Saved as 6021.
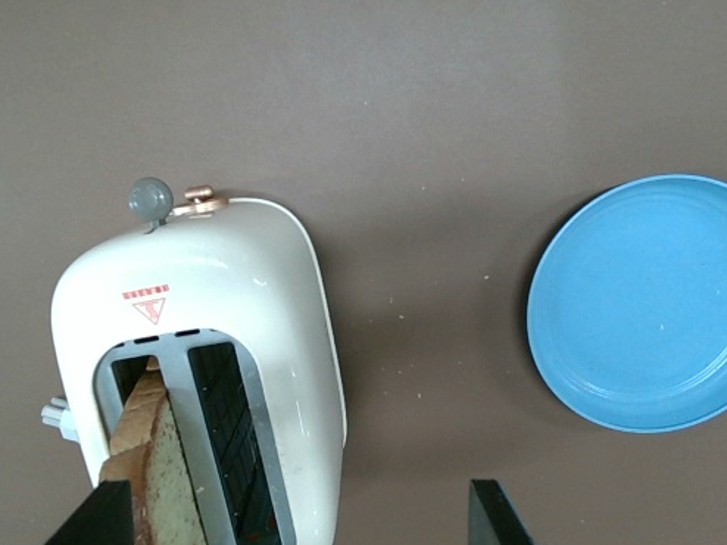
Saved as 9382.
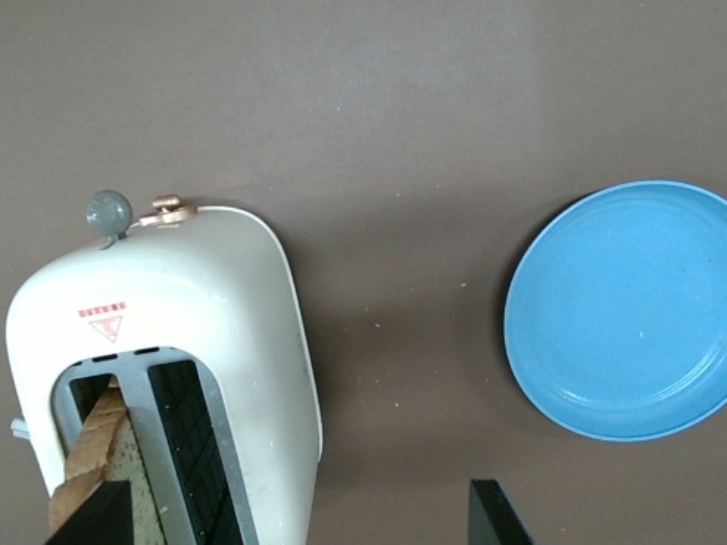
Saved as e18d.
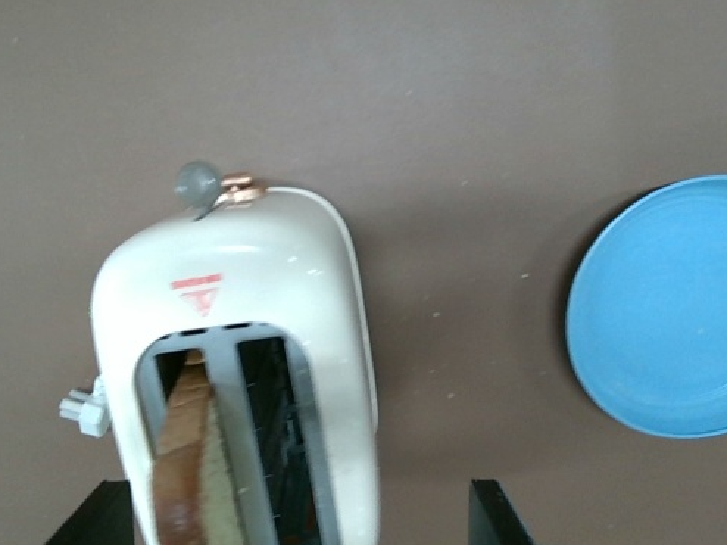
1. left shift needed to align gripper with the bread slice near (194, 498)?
yep
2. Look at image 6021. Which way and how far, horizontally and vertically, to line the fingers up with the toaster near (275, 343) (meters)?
0.022 meters left and 0.016 meters up, roughly.
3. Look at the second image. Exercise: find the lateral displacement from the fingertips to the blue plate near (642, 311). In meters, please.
Roughly 0.241 meters right.
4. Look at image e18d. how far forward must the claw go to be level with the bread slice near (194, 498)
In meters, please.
0.067 meters from the fingertips.
